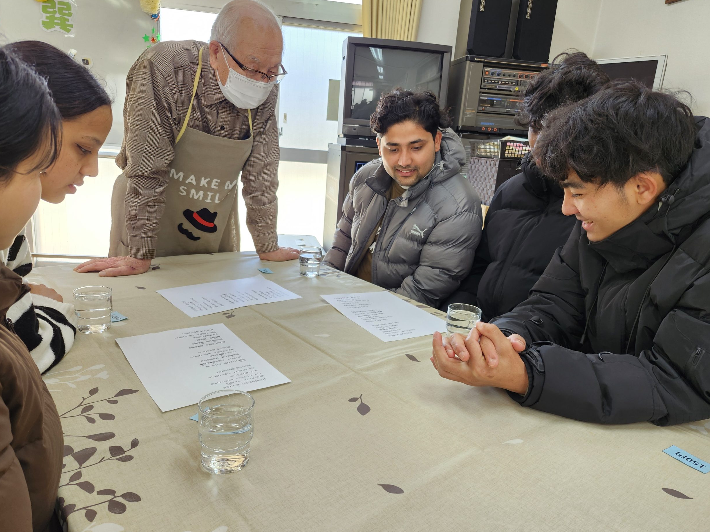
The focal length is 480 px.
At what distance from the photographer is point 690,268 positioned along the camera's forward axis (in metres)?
0.78

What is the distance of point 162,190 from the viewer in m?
1.50

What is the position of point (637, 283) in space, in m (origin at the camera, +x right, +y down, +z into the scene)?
(0.52, 0.03, 0.88)

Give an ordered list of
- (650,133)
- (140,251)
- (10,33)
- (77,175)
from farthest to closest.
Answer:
(10,33)
(140,251)
(77,175)
(650,133)

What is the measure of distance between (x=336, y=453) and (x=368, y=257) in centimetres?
135

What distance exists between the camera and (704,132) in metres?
0.85

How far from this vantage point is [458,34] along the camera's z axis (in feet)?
11.5

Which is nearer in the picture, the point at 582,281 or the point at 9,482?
the point at 9,482

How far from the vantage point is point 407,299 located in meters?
1.33

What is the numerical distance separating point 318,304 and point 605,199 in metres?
0.68

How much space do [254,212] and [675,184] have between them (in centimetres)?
126

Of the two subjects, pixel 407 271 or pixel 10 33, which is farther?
pixel 10 33

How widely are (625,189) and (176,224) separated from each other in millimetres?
1405

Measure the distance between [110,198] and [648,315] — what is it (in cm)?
357

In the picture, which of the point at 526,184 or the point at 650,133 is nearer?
the point at 650,133

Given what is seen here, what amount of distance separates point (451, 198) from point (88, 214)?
10.1ft

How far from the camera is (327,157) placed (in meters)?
3.86

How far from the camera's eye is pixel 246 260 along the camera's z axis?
1.59m

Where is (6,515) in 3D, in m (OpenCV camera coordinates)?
(-0.29, 0.20, 0.39)

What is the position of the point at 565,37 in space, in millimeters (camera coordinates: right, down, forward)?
(1672, -1810, 3804)

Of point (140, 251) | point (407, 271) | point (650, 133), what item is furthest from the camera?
point (407, 271)

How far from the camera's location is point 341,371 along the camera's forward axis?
85cm

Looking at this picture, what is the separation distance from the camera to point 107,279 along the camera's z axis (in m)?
1.30
